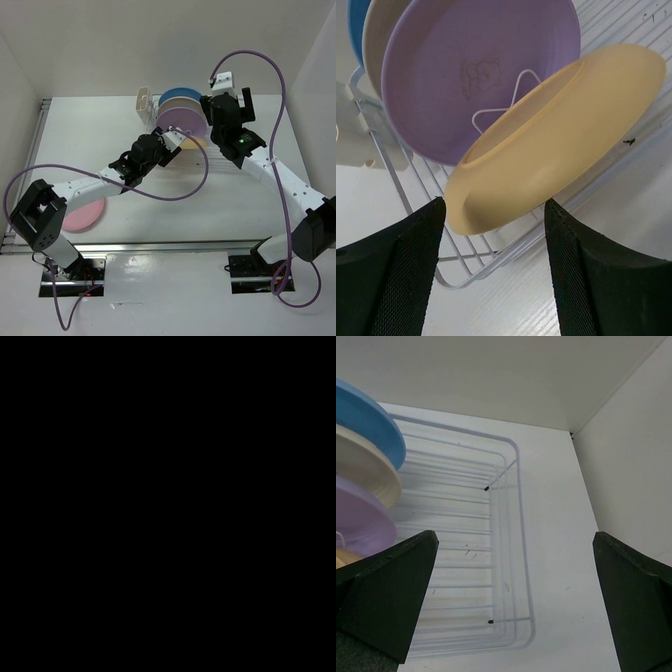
So how far is pixel column 479, row 440 from the rack seen at column 520, row 546?
23.4 cm.
How far back from the lens is the rack seen at column 520, row 546?
50.2 cm.
what depth is pixel column 473, row 528 at
48.4 cm.
Now find how far pixel column 473, row 528 is from pixel column 596, row 580.
26.2 cm.
